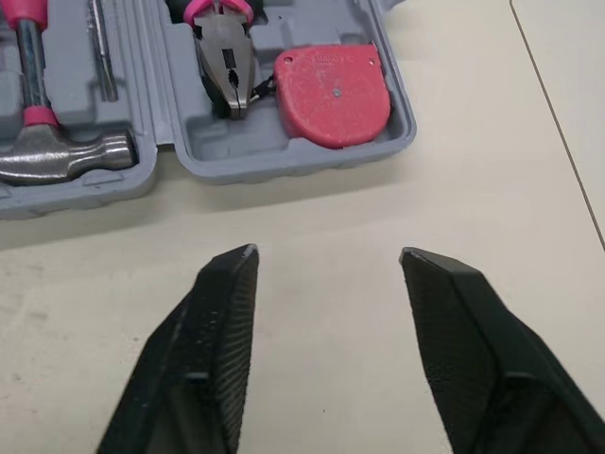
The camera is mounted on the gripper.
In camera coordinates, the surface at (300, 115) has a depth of 18.0 centimetres.
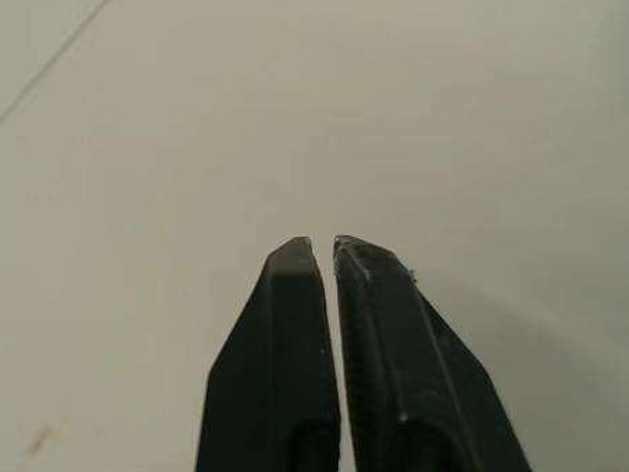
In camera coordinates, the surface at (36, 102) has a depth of 28.5 centimetres.
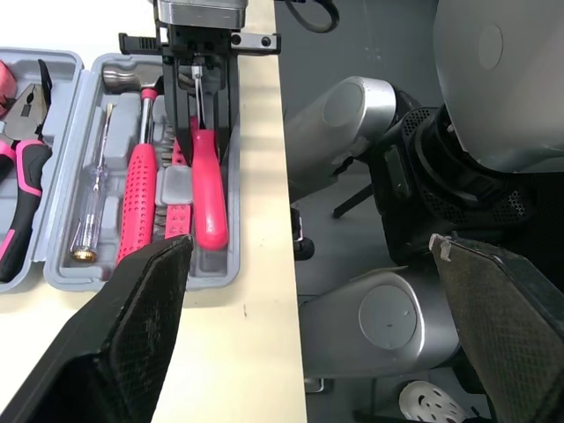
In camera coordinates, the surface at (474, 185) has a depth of 32.5 centimetres.
